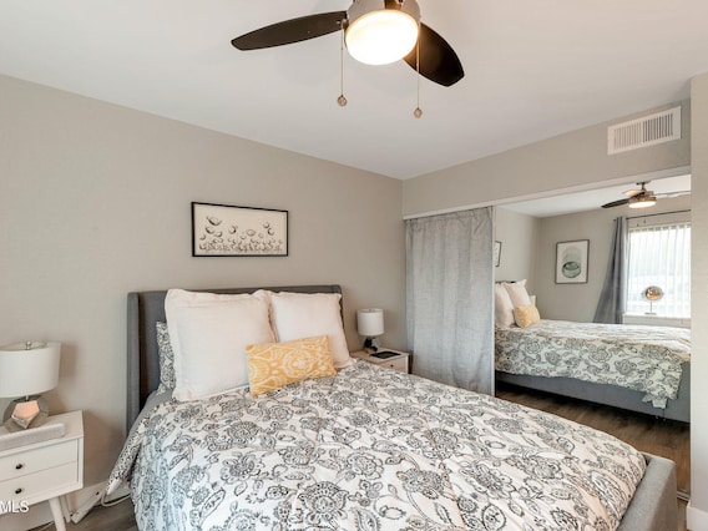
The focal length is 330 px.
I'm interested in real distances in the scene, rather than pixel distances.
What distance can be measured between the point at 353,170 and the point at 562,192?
1.79m

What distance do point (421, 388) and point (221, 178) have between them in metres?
2.00

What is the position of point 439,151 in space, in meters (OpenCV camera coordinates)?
(0.74, -1.00, 2.93)

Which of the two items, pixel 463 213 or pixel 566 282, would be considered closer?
pixel 463 213

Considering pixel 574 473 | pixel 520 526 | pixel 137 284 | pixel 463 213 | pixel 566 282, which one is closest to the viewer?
pixel 520 526

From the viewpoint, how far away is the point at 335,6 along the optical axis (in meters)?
1.32

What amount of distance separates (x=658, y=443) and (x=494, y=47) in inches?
127

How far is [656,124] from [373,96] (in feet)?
5.94

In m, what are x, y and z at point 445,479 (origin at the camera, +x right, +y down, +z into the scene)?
(0.30, 0.70, 1.11)

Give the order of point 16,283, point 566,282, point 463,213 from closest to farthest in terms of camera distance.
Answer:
point 16,283 → point 463,213 → point 566,282

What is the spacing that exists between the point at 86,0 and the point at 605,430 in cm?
439

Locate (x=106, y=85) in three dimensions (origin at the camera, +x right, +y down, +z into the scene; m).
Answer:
(-1.40, -1.02, 1.79)

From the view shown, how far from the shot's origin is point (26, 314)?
66.7 inches

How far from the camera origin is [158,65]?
1637mm

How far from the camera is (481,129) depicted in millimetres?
2489

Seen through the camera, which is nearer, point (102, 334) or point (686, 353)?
point (102, 334)

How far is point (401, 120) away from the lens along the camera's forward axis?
232cm

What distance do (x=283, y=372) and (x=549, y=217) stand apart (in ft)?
12.0

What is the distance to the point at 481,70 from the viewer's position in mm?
1774

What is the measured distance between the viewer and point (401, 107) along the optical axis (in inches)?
84.2

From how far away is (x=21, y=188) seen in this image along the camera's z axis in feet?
5.57

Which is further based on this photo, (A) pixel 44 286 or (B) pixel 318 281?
(B) pixel 318 281

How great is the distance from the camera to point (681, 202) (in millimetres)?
2794
